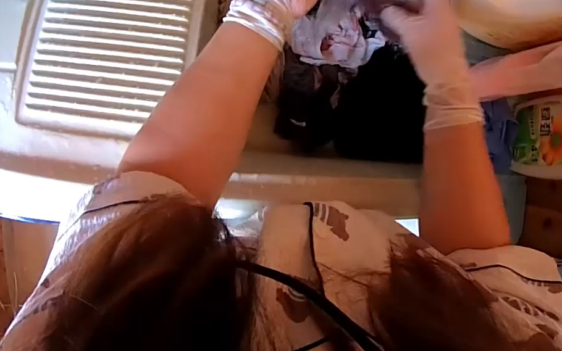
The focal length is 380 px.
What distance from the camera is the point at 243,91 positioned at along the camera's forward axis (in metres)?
0.34

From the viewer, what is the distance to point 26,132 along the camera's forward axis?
1.328 ft

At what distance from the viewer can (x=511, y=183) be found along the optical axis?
0.49 metres

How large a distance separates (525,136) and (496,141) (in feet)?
0.15

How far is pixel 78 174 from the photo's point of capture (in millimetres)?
423

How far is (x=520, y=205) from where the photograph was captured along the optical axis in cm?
49.9

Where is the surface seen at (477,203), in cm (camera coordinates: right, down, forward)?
(19.0, 3.5, 33.7)

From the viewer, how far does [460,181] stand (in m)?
0.34

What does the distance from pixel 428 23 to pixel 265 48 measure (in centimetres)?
17.1

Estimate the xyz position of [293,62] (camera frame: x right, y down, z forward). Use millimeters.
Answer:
(20, -185, 602)

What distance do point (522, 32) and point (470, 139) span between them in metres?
0.19

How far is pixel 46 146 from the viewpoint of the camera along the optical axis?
1.334 ft

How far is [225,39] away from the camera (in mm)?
338

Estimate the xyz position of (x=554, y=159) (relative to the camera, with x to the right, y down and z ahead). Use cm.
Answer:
(35.1, -0.3, 40.1)

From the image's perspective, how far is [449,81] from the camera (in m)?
0.34
